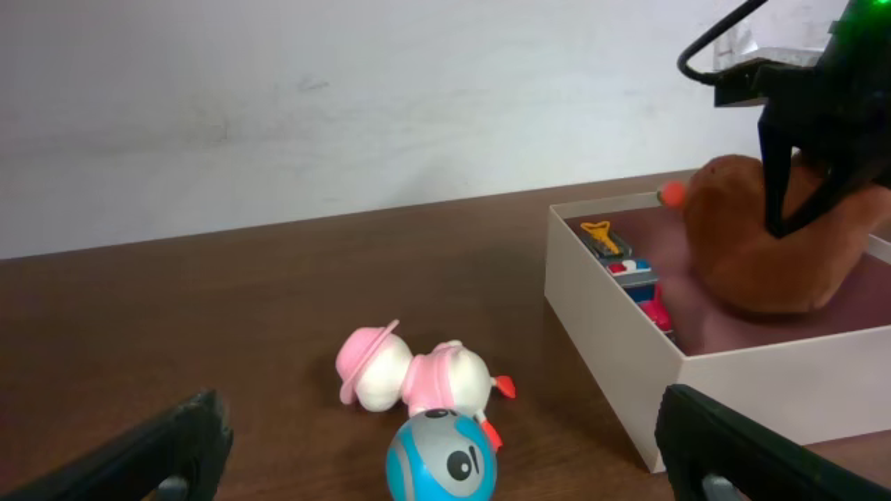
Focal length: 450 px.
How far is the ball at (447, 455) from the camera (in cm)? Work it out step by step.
True size ~ 5.5 cm
Endpoints: (387, 455), (494, 455)
Size in the image = 494 - 387 = 107 px
Depth = focal length * true size / size in the image = 450 * 5.5 / 107 = 23.1 cm
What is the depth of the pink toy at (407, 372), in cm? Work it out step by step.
True size ~ 10.4 cm
Endpoints: (338, 352), (487, 396)
Size in the image = sqrt((487 - 338)**2 + (396 - 352)**2) = 155 px
Depth = focal length * true size / size in the image = 450 * 10.4 / 155 = 30.2 cm
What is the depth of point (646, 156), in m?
0.670
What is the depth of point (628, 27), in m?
0.579
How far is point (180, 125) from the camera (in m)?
0.537
